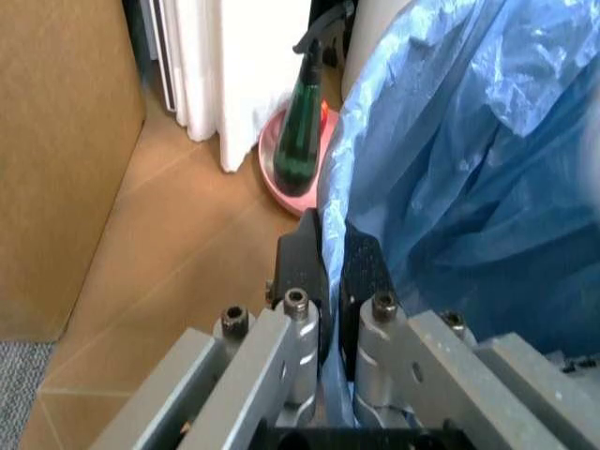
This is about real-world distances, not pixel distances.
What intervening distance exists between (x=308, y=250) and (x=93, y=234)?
442 mm

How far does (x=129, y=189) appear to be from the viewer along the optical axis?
497 mm

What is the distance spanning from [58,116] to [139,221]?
16.4 cm

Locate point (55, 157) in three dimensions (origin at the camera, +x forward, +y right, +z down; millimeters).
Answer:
(341, -276, -58)

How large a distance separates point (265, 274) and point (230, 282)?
0.054m

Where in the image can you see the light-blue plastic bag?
(468,187)

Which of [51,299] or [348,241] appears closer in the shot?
[348,241]

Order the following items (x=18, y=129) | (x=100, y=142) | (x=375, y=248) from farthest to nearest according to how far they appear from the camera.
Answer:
(x=100, y=142)
(x=18, y=129)
(x=375, y=248)

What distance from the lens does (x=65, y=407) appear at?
361mm

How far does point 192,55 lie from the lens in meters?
0.461

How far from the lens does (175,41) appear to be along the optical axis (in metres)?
0.460

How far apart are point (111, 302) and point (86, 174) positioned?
0.134m

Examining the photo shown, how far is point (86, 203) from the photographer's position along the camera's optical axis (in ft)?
1.338

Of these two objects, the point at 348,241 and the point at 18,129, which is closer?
the point at 348,241

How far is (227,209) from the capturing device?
50.2cm

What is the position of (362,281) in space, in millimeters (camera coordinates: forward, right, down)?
(101, 21, 14)

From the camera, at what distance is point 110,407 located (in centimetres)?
36.3

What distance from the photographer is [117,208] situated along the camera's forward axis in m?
0.480
